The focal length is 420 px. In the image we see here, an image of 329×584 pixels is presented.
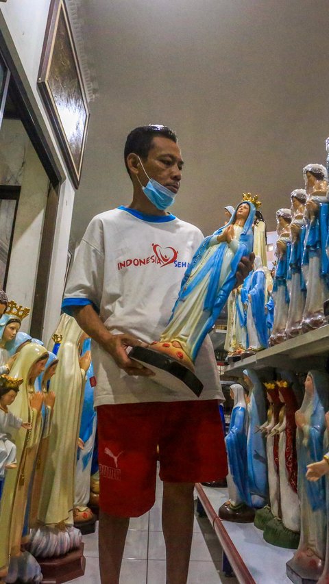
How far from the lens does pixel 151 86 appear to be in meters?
2.92

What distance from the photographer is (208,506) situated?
2.07 meters

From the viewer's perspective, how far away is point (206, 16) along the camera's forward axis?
245cm

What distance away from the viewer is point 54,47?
2047 mm

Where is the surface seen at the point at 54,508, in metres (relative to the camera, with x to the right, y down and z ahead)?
(-0.42, 0.82, 1.61)

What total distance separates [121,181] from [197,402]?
129 inches

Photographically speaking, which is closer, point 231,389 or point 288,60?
point 231,389

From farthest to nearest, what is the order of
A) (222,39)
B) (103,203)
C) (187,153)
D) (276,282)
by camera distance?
1. (103,203)
2. (187,153)
3. (222,39)
4. (276,282)

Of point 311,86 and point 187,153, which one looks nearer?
point 311,86

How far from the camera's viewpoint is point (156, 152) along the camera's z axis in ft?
3.35

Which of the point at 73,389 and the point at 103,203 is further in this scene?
the point at 103,203

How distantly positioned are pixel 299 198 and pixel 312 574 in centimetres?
121

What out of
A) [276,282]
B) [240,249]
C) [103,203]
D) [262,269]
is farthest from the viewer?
[103,203]

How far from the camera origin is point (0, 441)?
44.5 inches

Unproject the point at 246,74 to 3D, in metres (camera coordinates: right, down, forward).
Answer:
(0.54, -1.44, 2.80)

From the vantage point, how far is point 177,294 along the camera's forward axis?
946 mm

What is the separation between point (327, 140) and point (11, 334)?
1173mm

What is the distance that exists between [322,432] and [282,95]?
2.48 meters

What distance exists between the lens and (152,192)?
99 cm

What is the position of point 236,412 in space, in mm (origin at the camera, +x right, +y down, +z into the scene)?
(342, 570, 1999)

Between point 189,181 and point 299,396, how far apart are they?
266cm

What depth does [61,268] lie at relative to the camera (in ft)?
8.50

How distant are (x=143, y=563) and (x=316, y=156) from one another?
10.0 feet
